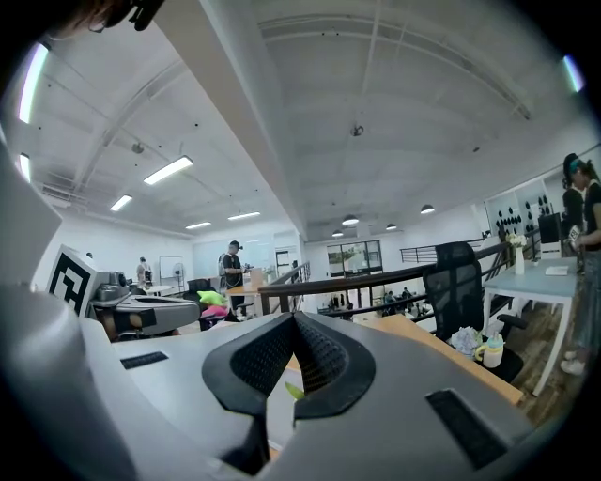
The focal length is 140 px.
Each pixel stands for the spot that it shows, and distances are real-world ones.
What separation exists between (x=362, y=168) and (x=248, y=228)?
15.620ft

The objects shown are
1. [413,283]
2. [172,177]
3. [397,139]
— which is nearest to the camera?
[397,139]

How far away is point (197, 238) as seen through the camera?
5743mm

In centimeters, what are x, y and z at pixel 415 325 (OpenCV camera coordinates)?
(62.9, 44.5, 56.3)

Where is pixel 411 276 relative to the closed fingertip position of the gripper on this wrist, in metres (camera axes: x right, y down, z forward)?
(0.824, 0.195, 0.737)

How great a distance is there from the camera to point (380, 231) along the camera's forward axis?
7080 mm

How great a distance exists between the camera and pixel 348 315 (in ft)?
2.94

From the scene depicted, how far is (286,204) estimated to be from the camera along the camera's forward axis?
8.193ft

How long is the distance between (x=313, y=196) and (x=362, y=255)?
14.578 feet

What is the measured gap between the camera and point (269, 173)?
4.950 feet

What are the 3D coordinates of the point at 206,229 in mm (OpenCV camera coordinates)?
(-4100, -557, 5751)

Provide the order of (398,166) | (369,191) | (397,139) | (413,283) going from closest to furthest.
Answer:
(397,139)
(398,166)
(369,191)
(413,283)

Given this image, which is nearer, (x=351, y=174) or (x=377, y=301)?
(x=351, y=174)

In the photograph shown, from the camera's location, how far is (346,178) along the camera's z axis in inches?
168.74

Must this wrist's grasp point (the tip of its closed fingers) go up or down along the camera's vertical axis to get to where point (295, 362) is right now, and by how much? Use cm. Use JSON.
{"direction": "down", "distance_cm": 45.5}

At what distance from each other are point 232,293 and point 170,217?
17.555ft

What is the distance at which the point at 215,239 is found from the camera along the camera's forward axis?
18.767ft

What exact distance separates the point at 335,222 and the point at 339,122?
18.958 feet

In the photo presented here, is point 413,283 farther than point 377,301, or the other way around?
point 377,301

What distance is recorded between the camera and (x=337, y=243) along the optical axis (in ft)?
25.36

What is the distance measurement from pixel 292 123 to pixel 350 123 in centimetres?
113.7

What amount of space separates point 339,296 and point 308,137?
8141 millimetres

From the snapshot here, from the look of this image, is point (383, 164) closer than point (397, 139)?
No

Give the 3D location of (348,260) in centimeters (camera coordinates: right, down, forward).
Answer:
(285.0, 103.6, 760.2)

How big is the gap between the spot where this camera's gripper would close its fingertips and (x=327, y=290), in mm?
881

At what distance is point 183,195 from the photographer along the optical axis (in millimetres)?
4055

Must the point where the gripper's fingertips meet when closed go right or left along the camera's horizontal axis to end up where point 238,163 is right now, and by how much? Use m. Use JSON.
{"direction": "left", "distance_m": 1.517}
